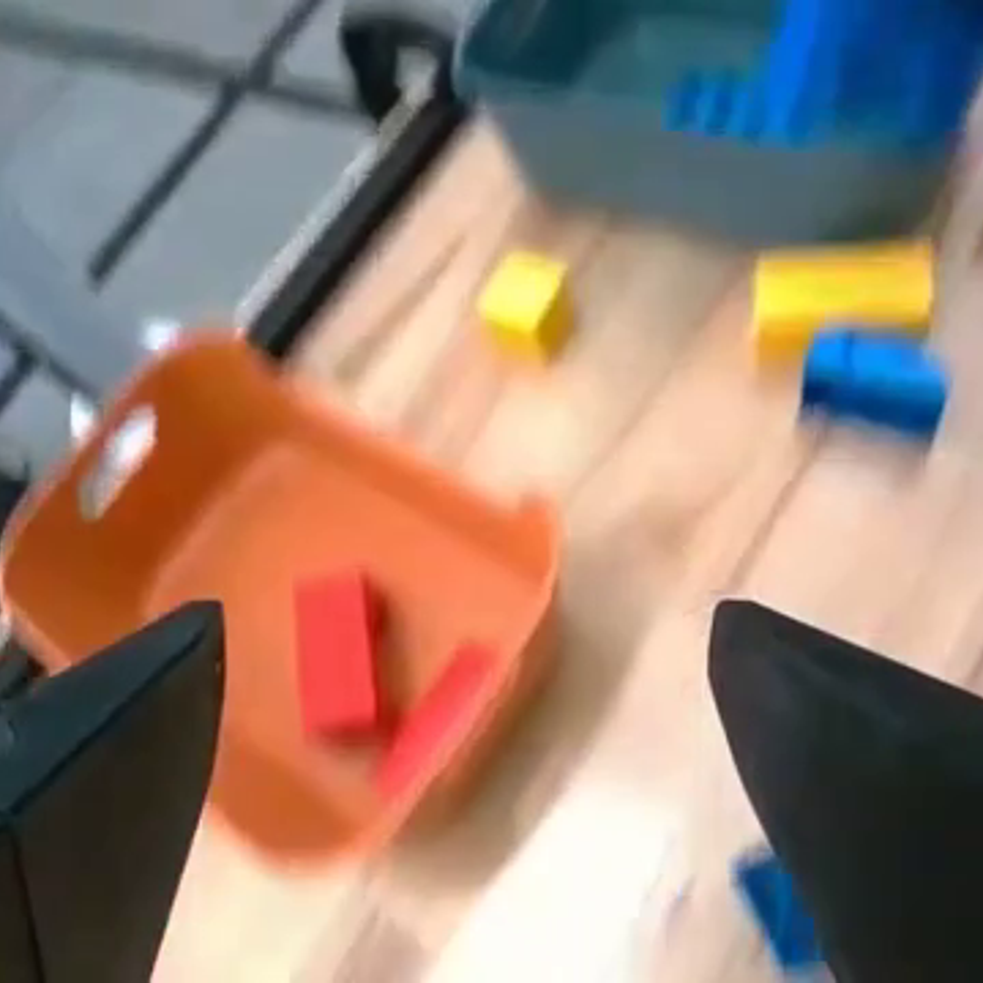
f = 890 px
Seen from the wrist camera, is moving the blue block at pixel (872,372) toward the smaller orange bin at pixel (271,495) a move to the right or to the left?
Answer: Left.
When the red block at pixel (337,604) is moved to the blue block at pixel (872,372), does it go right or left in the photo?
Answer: Right.
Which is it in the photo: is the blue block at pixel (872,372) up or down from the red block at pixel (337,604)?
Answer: Up.
